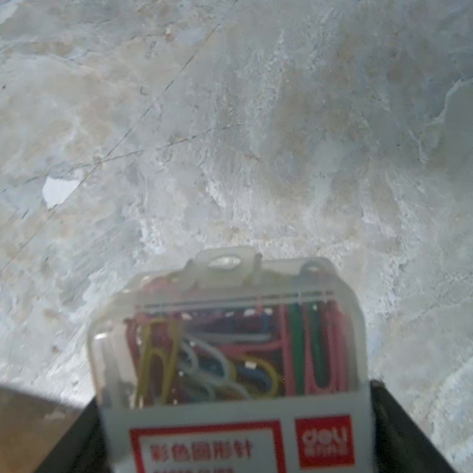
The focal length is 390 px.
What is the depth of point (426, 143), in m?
0.204
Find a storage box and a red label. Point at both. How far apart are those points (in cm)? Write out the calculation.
Storage box: pixel (212, 456), depth ~ 7.5 cm
Red label: pixel (324, 435), depth ~ 7.4 cm
Offset in the image plane ~ 2.2 cm
Depth offset = 7.5 - 7.4 = 0.1 cm
Straight-line distance = sqrt(offset in the image plane**2 + depth offset**2) = sqrt(2.2**2 + 0.1**2) = 2.2 cm
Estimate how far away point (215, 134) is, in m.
0.208
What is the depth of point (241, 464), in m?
0.075
